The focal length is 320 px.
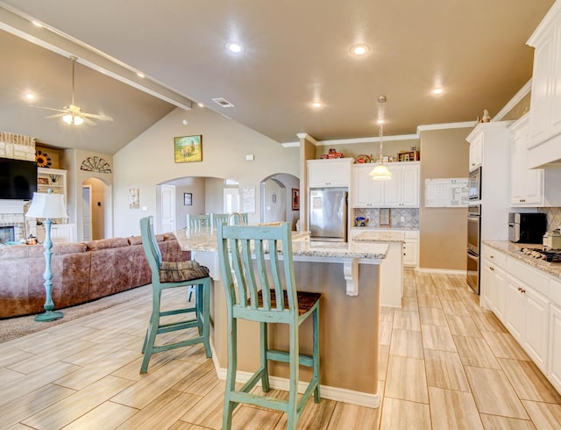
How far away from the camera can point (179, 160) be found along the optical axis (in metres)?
8.42

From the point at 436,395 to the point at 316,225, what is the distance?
4468 mm

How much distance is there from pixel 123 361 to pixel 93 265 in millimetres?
2023

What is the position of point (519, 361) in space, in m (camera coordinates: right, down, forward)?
(1.93, 1.18, 2.55)

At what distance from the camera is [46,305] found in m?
3.56

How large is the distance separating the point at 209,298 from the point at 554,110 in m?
2.96

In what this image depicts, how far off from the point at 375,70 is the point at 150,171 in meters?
7.11

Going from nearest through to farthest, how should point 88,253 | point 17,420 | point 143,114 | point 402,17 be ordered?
point 17,420 < point 402,17 < point 88,253 < point 143,114

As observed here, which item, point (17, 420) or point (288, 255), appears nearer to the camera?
point (288, 255)

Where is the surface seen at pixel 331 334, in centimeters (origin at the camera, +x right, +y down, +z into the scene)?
(33, 78, 205)

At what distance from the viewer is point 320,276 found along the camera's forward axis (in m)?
2.09

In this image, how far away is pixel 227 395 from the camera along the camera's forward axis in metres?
1.68

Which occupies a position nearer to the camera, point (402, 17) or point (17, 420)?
point (17, 420)

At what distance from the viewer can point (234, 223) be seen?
4.05 m

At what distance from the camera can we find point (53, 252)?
3836 millimetres

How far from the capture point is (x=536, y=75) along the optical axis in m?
2.47

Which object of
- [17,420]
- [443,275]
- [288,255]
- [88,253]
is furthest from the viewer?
[443,275]

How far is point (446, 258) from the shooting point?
19.2 ft

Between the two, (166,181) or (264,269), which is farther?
(166,181)

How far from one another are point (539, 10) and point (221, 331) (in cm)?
339

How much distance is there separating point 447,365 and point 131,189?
8757 mm

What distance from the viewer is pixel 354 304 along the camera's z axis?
2.01 m

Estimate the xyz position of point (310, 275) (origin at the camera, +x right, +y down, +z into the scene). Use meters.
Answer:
(0.20, 0.40, 2.12)
